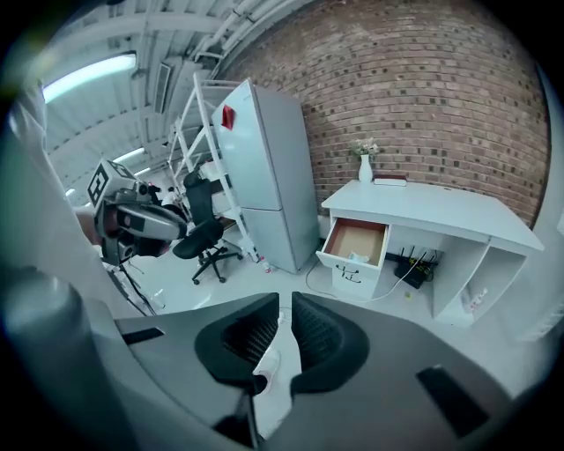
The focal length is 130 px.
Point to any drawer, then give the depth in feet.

(x=355, y=242), 2.5 ft

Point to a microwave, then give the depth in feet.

I can't spot any microwave.

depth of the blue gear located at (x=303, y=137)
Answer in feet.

I can't spot any blue gear.

